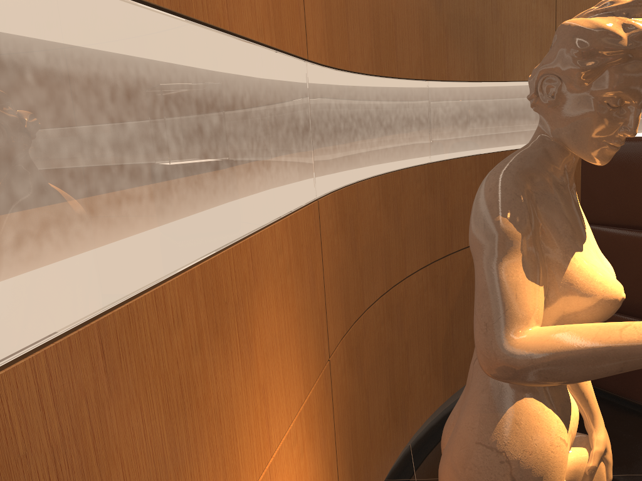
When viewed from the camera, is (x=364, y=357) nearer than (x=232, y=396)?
No

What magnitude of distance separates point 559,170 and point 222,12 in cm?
68

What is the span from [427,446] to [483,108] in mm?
1887

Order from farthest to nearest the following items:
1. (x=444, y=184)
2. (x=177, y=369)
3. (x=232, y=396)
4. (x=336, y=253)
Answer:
(x=444, y=184) → (x=336, y=253) → (x=232, y=396) → (x=177, y=369)

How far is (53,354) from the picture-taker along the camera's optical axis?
611mm

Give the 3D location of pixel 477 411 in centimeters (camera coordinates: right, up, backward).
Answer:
(27, -30, -97)

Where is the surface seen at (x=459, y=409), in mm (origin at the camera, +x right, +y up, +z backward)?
(275, -336, -1105)

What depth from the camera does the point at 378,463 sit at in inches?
94.6

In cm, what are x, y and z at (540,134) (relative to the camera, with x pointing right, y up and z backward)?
(40, 19, -101)

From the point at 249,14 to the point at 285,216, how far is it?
477 mm

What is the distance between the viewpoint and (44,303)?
606 mm

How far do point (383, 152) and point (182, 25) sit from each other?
1.54 meters

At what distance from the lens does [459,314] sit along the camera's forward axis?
125 inches

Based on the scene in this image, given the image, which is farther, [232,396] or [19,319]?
[232,396]

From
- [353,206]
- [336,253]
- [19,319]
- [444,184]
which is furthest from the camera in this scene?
[444,184]

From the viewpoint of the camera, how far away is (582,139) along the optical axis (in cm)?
95

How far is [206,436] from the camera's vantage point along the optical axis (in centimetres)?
96

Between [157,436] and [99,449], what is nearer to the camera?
[99,449]

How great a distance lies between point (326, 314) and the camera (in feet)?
5.76

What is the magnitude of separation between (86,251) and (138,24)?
1.12 feet

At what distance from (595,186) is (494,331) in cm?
259

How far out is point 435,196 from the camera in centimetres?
287

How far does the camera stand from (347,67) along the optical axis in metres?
1.98
